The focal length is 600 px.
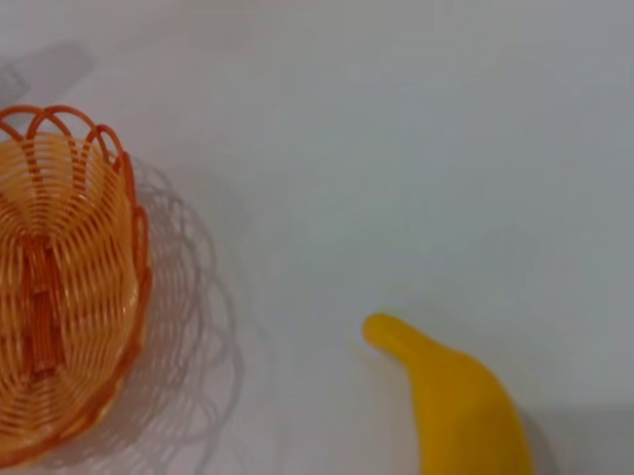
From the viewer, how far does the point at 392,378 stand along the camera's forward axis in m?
0.232

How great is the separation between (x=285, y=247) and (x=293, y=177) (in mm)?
45

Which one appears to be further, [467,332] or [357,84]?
[357,84]

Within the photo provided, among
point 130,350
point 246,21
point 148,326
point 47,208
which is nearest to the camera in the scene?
point 130,350

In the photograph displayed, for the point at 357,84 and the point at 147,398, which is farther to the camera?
the point at 357,84

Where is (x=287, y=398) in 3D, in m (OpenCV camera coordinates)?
(-0.014, 0.062, 0.234)

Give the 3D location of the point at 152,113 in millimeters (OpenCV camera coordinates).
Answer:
(-101, -74, 354)

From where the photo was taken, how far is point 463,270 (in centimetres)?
25.6

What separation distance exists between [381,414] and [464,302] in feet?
0.191

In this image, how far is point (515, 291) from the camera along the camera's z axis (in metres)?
0.246

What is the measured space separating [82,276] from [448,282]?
0.164 m

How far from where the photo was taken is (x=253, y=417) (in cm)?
23.1

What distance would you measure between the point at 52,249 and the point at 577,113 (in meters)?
0.266

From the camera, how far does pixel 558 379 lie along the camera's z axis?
0.222 m

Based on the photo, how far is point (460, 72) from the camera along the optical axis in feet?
1.100

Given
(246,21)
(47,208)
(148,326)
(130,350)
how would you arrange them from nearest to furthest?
(130,350) < (148,326) < (47,208) < (246,21)

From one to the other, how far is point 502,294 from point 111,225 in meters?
0.180

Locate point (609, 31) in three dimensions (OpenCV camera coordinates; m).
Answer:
(0.159, -0.116, 0.337)

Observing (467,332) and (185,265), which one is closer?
(467,332)

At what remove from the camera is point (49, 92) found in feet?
1.248

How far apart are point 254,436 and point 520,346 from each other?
0.107 m

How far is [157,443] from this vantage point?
0.756 ft

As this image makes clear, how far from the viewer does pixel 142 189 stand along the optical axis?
316mm
